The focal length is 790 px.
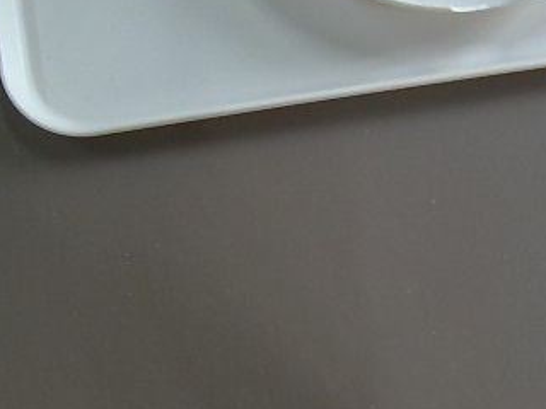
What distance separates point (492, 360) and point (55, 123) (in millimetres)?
221

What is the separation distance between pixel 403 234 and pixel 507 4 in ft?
0.366

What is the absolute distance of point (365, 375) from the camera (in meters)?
0.349

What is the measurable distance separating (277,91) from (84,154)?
9.1 centimetres

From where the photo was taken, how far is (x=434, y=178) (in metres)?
0.362

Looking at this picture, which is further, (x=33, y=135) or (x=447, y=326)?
(x=33, y=135)

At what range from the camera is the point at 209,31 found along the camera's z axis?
37.7cm

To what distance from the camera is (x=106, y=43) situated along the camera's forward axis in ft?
1.241

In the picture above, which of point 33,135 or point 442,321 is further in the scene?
point 33,135

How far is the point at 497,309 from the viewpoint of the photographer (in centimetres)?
35.0

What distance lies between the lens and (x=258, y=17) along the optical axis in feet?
1.235

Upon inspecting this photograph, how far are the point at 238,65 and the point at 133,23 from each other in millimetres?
51

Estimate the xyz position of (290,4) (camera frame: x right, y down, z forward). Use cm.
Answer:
(0.9, -9.1, 37.7)

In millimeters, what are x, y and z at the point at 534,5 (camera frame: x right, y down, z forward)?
(122, -93, 370)

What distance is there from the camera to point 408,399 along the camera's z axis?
0.346m

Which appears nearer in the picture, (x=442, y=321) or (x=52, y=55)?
(x=442, y=321)

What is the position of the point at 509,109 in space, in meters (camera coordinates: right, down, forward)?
(0.110, -0.044, 0.365)

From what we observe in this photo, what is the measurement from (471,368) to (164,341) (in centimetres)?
13.8

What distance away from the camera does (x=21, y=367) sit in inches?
14.12

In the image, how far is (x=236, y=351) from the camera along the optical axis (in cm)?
35.4

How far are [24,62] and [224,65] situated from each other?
88 mm
